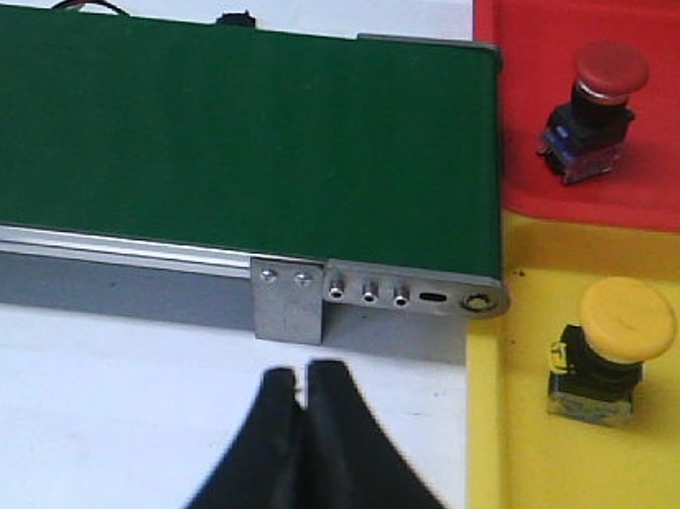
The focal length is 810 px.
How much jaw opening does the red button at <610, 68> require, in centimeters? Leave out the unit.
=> 3.5
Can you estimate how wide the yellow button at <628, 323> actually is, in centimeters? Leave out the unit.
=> 3.6
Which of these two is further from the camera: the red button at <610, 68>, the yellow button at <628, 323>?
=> red button
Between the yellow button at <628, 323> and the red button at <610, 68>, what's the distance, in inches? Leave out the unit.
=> 5.9
